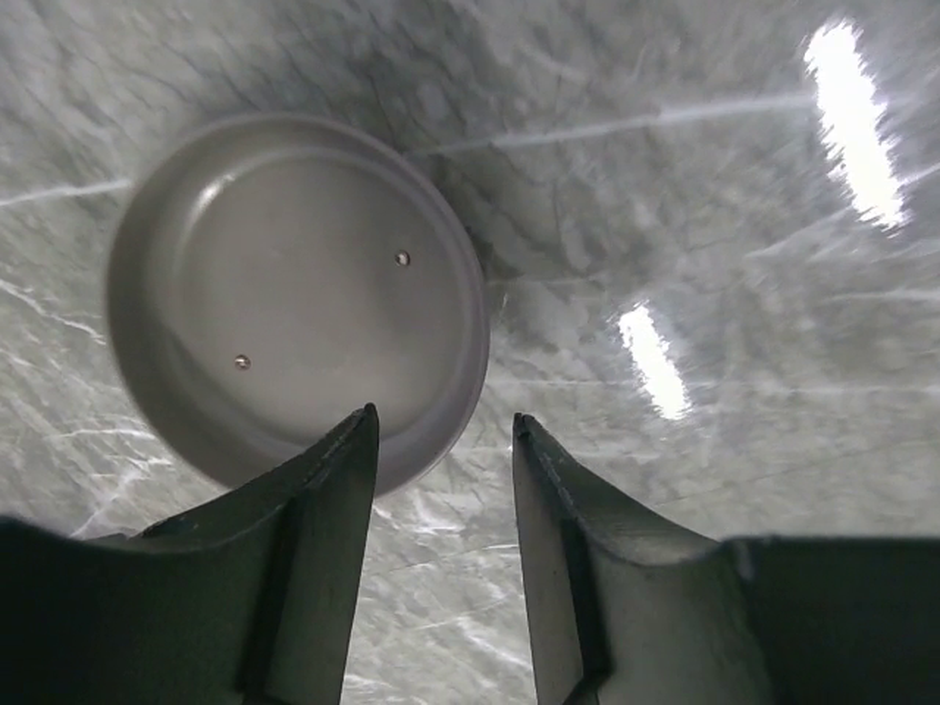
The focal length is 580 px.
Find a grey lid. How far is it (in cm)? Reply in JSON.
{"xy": [294, 294], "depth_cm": 18.8}
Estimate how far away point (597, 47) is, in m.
0.138
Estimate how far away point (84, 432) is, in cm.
25.0
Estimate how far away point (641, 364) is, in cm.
17.8
